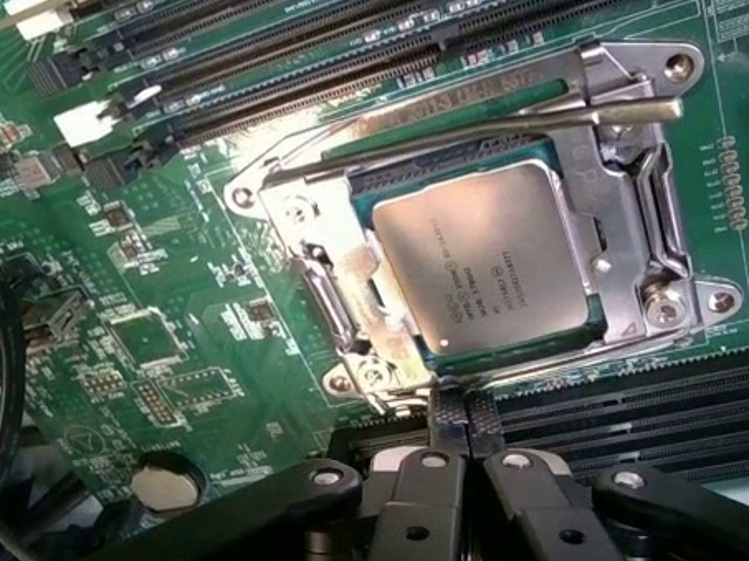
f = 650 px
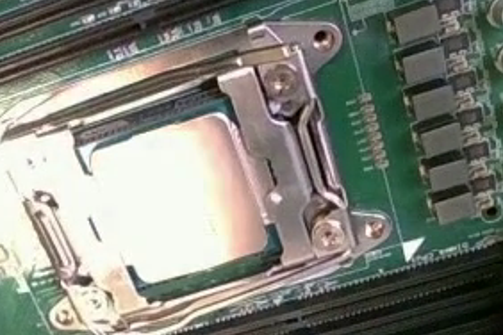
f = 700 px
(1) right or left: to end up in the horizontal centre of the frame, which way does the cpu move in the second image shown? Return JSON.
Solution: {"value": "right"}
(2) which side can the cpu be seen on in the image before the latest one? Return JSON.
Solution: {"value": "right"}
